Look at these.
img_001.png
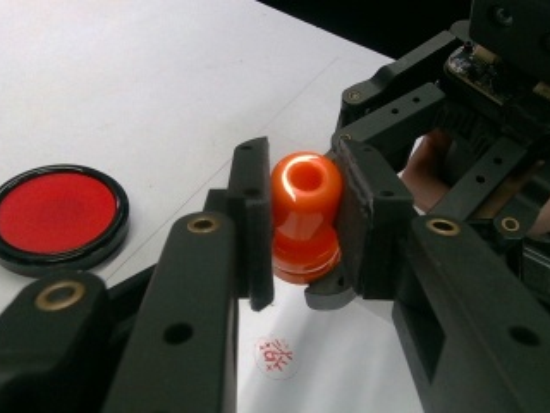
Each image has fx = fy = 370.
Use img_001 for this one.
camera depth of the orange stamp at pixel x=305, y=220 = 3.7 inches
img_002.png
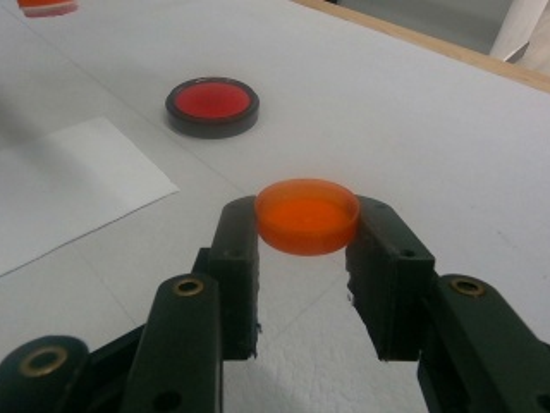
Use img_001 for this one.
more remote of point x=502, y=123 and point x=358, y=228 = point x=502, y=123
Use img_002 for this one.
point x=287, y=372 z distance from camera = 5.9 inches
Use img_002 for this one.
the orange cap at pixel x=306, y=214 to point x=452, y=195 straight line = 7.0 inches
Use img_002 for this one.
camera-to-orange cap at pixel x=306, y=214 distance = 3.5 inches
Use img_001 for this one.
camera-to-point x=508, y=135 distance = 5.1 inches
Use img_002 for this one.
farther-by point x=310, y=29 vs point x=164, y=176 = 7.3 inches
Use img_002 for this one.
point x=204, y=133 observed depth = 10.2 inches
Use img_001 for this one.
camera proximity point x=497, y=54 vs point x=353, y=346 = point x=497, y=54
